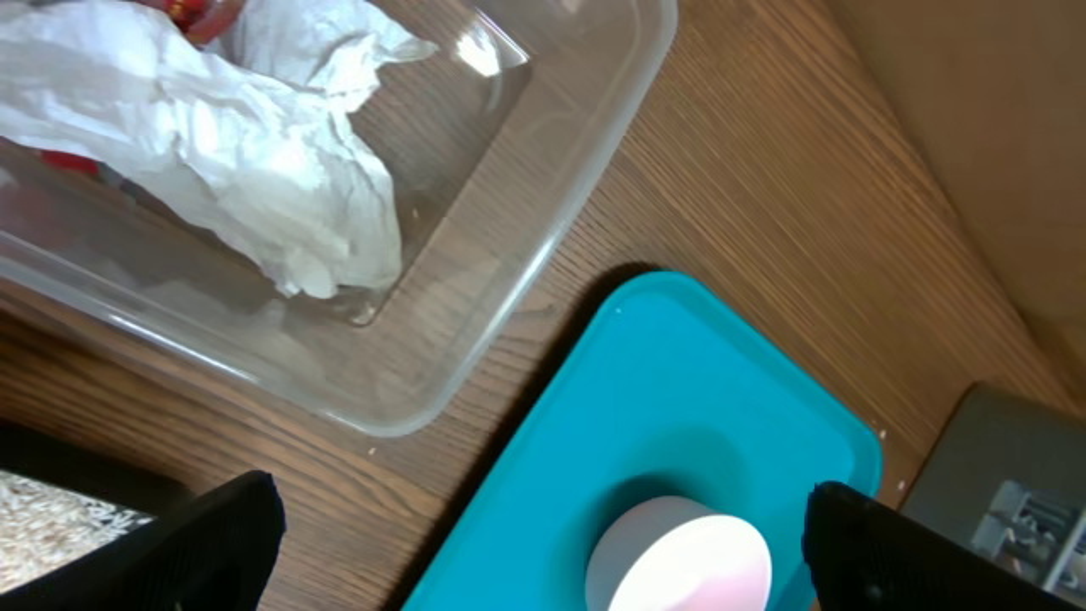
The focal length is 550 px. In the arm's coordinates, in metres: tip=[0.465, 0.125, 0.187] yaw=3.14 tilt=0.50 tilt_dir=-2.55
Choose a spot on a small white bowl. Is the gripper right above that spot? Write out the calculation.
Small white bowl: pixel (681, 557)
Where the gripper would land: (379, 309)
Error right in the picture ≈ 0.166 m
Error up in the picture ≈ -0.161 m
Picture right, in the arm's axes = (cos(yaw), sin(yaw)) = (cos(3.14), sin(3.14)) = (-1.000, 0.002)
Picture up, in the arm's axes = (-sin(yaw), cos(yaw)) = (-0.002, -1.000)
Move = error right × picture right + error up × picture up = 0.166 × (-1.000, 0.002) + (-0.161) × (-0.002, -1.000) = (-0.166, 0.161) m
Target = tip + move = (0.465, 0.125) + (-0.166, 0.161) = (0.299, 0.286) m
Length of the move = √((-0.166)² + 0.161²) = 0.231 m
Lined up (within 0.02 m)? 0.231 ≥ 0.02, so no
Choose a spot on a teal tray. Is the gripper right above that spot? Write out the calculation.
Teal tray: pixel (681, 413)
Where the gripper would land: (379, 309)
Error right in the picture ≈ 0.182 m
Error up in the picture ≈ -0.080 m
Picture right, in the arm's axes = (cos(yaw), sin(yaw)) = (cos(3.14), sin(3.14)) = (-1.000, 0.002)
Picture up, in the arm's axes = (-sin(yaw), cos(yaw)) = (-0.002, -1.000)
Move = error right × picture right + error up × picture up = 0.182 × (-1.000, 0.002) + (-0.080) × (-0.002, -1.000) = (-0.182, 0.080) m
Target = tip + move = (0.465, 0.125) + (-0.182, 0.080) = (0.283, 0.205) m
Length of the move = √((-0.182)² + 0.080²) = 0.199 m
Lined up (within 0.02 m)? 0.199 ≥ 0.02, so no
